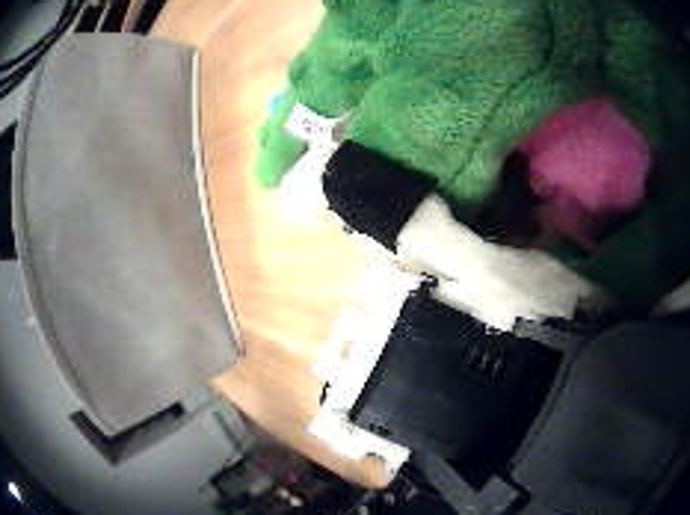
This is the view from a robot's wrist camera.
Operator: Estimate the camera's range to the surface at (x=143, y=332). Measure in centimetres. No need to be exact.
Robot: 13
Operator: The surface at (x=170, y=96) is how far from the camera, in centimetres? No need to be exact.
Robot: 12
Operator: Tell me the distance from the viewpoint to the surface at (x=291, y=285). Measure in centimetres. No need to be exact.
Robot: 14
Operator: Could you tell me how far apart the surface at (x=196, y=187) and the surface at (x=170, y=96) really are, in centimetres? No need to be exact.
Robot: 9
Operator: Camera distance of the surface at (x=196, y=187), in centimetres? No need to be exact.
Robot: 16
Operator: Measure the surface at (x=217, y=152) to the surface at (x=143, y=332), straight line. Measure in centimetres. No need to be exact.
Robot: 15
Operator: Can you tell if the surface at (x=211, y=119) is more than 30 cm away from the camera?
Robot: No
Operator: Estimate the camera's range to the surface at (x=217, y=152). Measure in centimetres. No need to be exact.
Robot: 14
